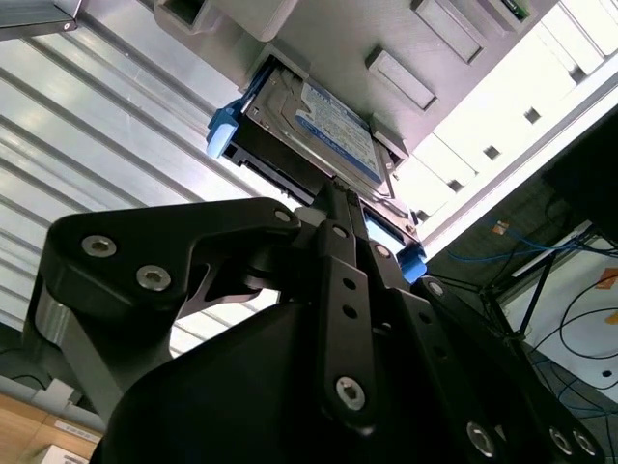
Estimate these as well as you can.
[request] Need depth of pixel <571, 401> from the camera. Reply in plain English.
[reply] In this image, the depth of pixel <571, 401> is roughly 157.9 cm.
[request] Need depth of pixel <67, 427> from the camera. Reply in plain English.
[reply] In this image, the depth of pixel <67, 427> is roughly 71.1 cm.
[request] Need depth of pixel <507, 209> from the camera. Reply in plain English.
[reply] In this image, the depth of pixel <507, 209> is roughly 125.5 cm.
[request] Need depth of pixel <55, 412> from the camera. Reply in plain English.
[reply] In this image, the depth of pixel <55, 412> is roughly 72.5 cm.
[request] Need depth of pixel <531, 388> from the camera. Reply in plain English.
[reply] In this image, the depth of pixel <531, 388> is roughly 8.8 cm.
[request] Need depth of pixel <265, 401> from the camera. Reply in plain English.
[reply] In this image, the depth of pixel <265, 401> is roughly 6.4 cm.
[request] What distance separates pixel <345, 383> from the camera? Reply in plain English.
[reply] Pixel <345, 383> has a depth from the camera of 6.6 cm.
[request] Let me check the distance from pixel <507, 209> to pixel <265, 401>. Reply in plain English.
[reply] Measured in 3D, the distance from pixel <507, 209> to pixel <265, 401> is 136.7 cm.
